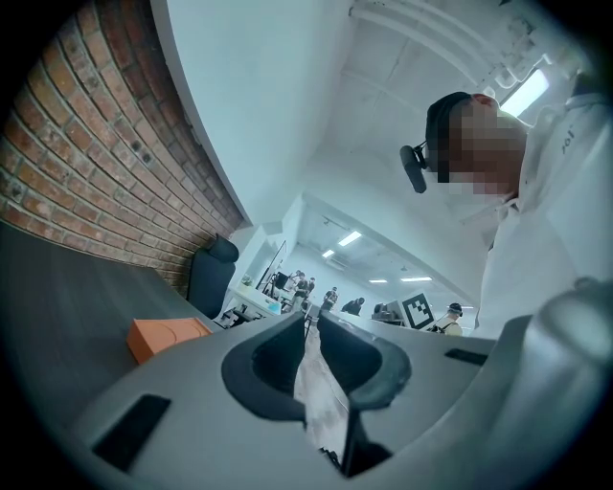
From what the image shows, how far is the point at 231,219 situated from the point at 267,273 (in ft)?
4.604

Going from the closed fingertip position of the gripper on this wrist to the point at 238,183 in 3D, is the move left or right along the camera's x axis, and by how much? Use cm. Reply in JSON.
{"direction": "left", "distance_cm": 44.0}

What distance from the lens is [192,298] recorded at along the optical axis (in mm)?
755

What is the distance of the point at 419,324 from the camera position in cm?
16.7

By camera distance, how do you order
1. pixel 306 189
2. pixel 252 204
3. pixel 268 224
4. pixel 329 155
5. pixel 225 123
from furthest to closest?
pixel 329 155, pixel 306 189, pixel 268 224, pixel 252 204, pixel 225 123

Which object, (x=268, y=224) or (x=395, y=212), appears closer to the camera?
(x=268, y=224)

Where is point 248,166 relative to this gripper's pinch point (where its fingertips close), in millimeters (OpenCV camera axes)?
(-380, -533, 699)

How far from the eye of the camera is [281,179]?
4.530ft

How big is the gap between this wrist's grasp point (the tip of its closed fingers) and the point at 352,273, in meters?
5.096

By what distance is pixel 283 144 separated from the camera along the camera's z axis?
1028 mm

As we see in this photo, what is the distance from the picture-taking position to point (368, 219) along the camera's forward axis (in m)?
1.700

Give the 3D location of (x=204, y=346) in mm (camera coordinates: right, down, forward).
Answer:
(-53, 53, 55)

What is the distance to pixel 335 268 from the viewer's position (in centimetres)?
482.4

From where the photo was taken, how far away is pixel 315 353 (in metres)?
2.604

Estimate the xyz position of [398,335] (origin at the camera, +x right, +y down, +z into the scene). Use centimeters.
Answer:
(4.9, 5.0, 6.3)

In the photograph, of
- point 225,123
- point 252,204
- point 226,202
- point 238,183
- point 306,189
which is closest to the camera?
point 225,123

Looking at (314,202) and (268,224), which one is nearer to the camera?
(268,224)

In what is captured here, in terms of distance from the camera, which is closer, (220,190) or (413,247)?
(220,190)

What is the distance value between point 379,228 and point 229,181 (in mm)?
1658

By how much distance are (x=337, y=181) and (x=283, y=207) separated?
841 mm

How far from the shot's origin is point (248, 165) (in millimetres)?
800

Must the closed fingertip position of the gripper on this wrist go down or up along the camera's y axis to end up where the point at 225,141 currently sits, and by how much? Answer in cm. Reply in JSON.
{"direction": "up", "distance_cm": 52.2}

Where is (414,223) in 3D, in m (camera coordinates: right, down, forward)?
(1.540, -0.276, 1.822)

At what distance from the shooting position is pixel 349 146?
1.902m

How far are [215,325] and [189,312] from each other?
0.140 metres

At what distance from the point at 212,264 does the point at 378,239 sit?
1843 millimetres

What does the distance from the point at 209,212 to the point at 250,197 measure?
1.059ft
